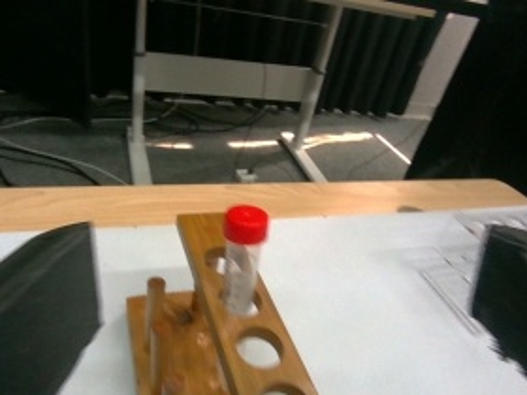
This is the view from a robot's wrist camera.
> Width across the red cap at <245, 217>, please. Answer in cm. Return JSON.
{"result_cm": 2.0}
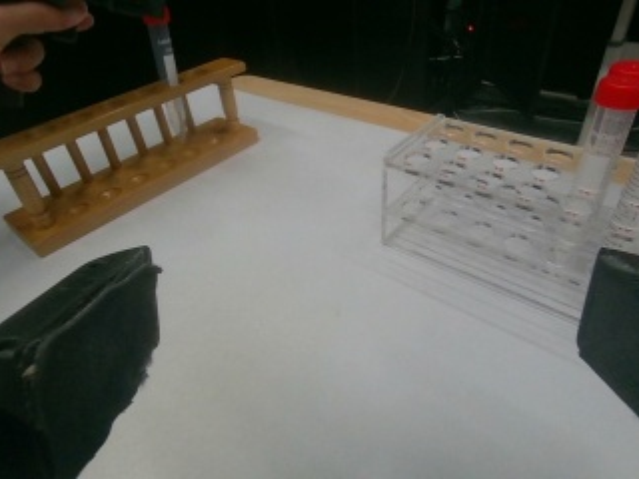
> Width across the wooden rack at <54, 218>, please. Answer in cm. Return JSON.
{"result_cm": 8.8}
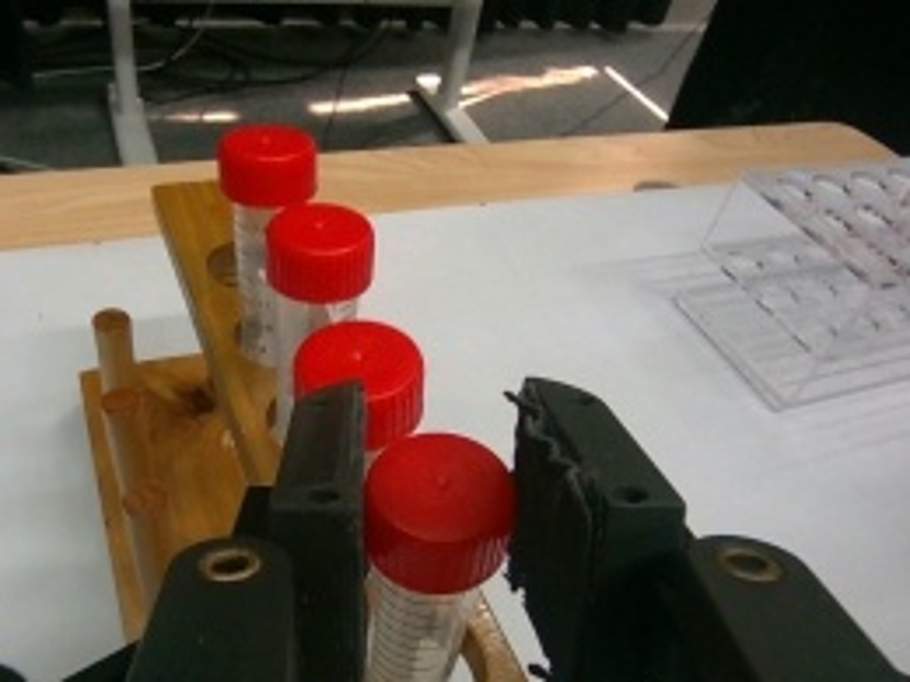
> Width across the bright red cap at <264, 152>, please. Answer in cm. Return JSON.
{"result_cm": 2.0}
